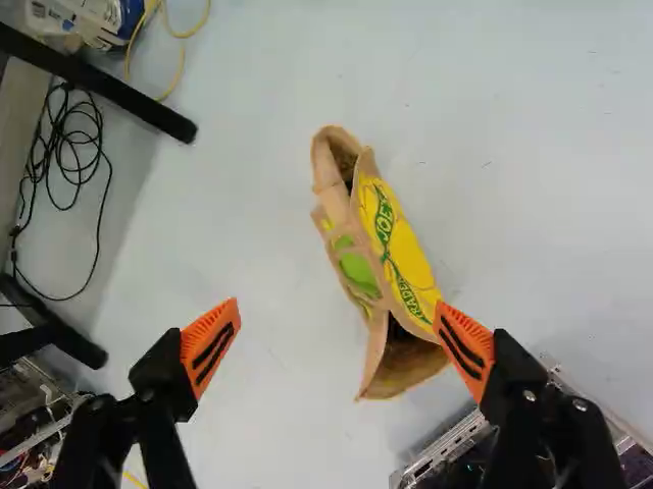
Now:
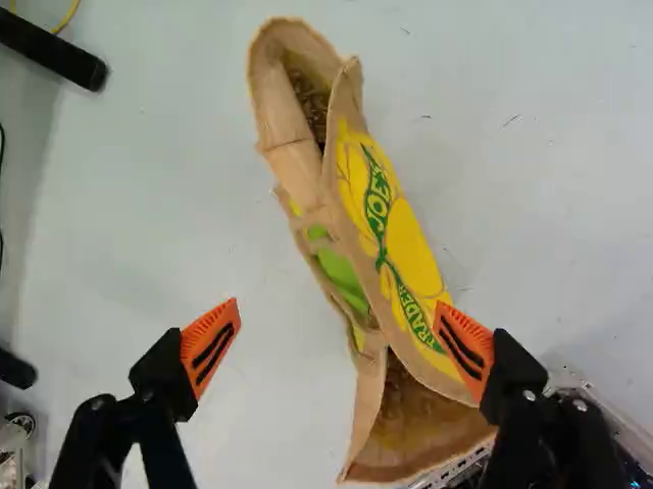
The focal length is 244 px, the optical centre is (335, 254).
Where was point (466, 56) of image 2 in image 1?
[452, 120]
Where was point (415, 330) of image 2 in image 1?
[409, 306]
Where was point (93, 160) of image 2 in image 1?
[180, 190]
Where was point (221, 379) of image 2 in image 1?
[260, 363]
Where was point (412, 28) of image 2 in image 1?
[412, 101]
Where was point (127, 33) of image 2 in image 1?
[212, 104]
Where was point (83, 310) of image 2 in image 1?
[157, 302]
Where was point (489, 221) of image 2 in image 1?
[474, 238]
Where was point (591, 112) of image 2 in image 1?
[551, 156]
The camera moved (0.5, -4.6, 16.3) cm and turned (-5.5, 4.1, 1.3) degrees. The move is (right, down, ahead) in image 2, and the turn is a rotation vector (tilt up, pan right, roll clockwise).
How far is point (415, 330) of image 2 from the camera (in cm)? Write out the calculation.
Same point in image 1: (409, 306)
Lens distortion: small
Without the rotation = (409, 306) rotated by (5.5, -4.1, -1.3) degrees = (390, 280)
Shift in y = 280 − 330 = -50 px
Pixels from centre = 280 − 254 = 26 px
Depth = (focal length × move down − pixels from centre × move ahead) ÷ shift = (244 × (-4.6) − 26 × 16.3) ÷ (-50) = (-1122.4 − 423.8) ÷ (-50) = -1546.2 ÷ (-50) = 30.9 cm
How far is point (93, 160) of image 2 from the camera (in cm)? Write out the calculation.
Same point in image 1: (180, 190)
Lens distortion: too large to triangulate
Estimated depth ≈ 54.0 cm
